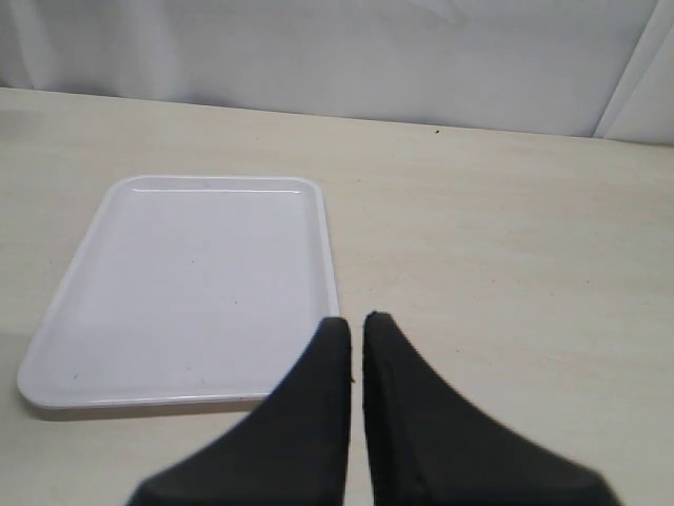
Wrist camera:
Input: From where the camera is, is the spot at 592,170 the more distant one compared to the spot at 72,263?
A) Yes
B) No
Output: A
Input: Which object, the spot at 603,80 or the spot at 152,377, has more distance to the camera?
A) the spot at 152,377
B) the spot at 603,80
Output: B
Input: The spot at 152,377 is how far from the spot at 72,263?
A) 3 inches
B) 8 inches
C) 5 inches
D) 2 inches
Output: C
Input: How much distance separates the camera from the spot at 328,202?
A) 20 inches
B) 13 inches
Output: A
